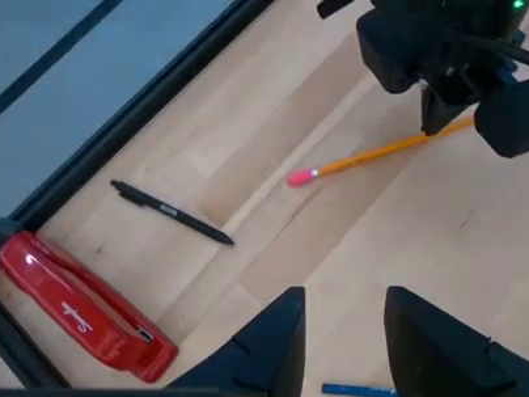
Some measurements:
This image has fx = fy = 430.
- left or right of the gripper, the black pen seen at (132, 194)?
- left
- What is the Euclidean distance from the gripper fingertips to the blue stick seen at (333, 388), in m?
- 0.257 m
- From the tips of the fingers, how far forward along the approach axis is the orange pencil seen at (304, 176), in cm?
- 31.1 cm
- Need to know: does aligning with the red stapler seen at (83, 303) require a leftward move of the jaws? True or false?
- true
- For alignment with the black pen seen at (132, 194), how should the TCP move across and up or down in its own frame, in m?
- left 0.183 m, then down 0.046 m
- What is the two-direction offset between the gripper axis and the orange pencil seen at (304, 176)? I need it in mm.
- left 13 mm, then down 27 mm
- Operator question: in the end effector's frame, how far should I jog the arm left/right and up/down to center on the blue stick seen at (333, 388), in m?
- right 0.011 m, then down 0.177 m
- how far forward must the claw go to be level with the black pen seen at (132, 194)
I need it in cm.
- 31.2 cm
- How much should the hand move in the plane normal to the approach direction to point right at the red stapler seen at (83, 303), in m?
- left 0.188 m, then down 0.107 m
